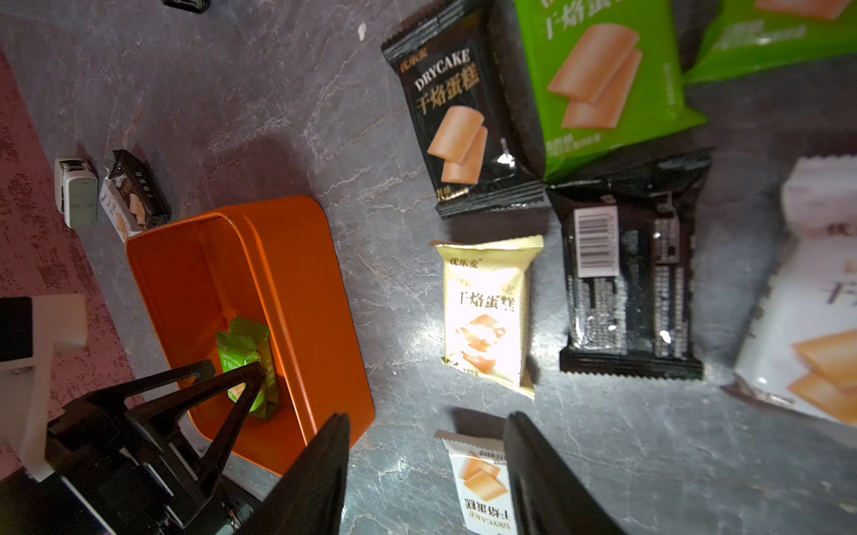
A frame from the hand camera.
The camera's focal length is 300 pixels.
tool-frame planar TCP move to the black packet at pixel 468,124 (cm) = right 2, up 8
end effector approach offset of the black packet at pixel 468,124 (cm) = 8
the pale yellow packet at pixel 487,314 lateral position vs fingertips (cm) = right 3
